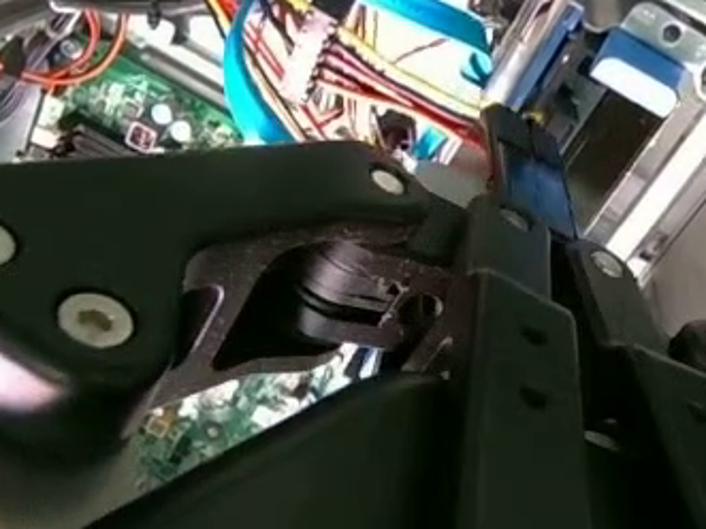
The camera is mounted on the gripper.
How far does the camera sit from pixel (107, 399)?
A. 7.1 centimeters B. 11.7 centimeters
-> A
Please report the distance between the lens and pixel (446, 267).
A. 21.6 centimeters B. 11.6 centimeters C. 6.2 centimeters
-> B
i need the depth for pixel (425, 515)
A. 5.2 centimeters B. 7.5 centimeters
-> B
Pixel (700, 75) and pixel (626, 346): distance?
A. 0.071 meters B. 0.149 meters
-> A
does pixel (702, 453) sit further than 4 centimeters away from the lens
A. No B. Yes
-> B
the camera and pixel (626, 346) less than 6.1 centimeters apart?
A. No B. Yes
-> A
